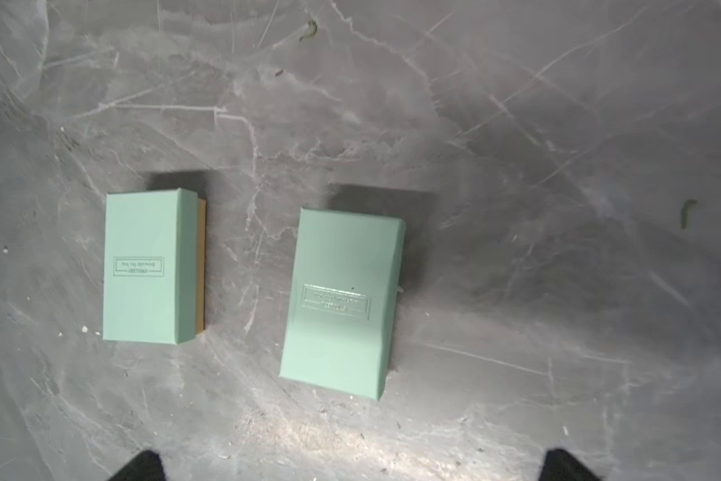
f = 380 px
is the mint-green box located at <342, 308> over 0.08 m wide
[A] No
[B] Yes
[A]
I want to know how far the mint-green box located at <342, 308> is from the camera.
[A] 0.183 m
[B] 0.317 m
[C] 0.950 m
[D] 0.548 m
[A]
